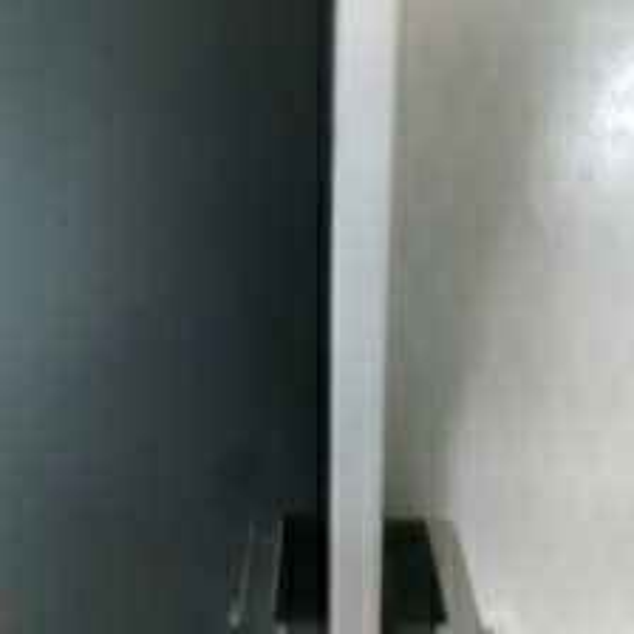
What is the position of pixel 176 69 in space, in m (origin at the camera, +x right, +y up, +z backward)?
(-0.031, 0.029, -0.096)

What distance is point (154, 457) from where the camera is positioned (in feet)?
0.358

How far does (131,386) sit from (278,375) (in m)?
0.036

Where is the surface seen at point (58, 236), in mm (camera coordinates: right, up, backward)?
(-61, 10, -104)

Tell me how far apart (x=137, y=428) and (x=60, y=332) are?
0.022 metres

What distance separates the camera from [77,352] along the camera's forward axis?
0.108m

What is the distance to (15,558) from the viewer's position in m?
0.117

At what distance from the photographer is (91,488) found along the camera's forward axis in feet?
0.367

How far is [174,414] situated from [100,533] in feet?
0.090

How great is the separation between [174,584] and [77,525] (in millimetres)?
26

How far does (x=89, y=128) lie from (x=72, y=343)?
3.0cm

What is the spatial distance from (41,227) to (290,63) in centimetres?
6.2

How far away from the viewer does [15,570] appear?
0.117m

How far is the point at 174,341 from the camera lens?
0.105 meters

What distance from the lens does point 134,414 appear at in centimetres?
10.8

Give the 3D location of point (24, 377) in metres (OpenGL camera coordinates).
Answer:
(-0.073, -0.009, -0.110)

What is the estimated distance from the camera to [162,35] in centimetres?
9.5

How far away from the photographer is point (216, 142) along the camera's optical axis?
0.098m
